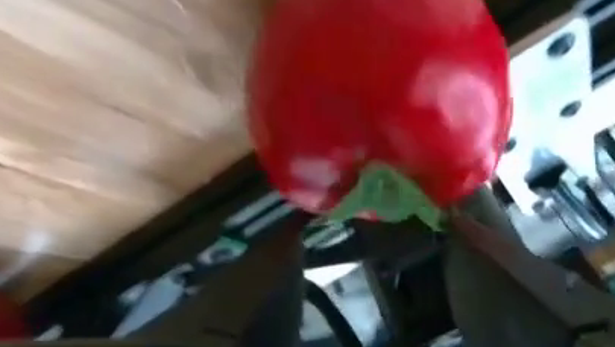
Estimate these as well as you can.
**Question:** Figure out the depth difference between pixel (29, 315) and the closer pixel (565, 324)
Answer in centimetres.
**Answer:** 16.5

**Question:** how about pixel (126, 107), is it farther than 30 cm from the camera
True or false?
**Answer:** False

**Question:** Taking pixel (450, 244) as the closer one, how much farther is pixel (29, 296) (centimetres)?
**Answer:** 12.7

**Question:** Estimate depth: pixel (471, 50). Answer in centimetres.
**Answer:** 9.6

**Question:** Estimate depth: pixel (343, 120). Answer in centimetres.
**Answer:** 9.6

